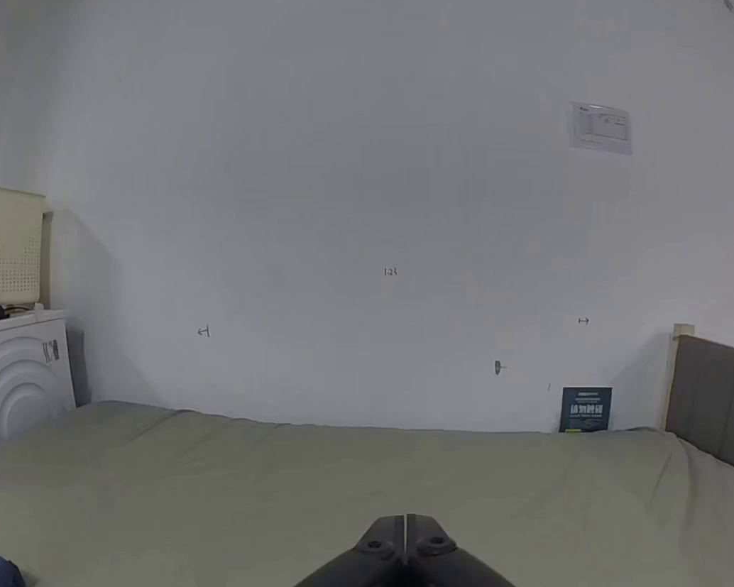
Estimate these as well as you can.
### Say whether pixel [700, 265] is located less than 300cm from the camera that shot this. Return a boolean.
true

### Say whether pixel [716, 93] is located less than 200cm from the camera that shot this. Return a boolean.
true

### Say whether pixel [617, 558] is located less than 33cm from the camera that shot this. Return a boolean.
false

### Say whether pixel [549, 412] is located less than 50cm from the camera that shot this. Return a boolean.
false

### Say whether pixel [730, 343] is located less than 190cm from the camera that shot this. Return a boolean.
true

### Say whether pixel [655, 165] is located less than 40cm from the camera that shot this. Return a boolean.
false

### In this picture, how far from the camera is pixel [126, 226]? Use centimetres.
139.5

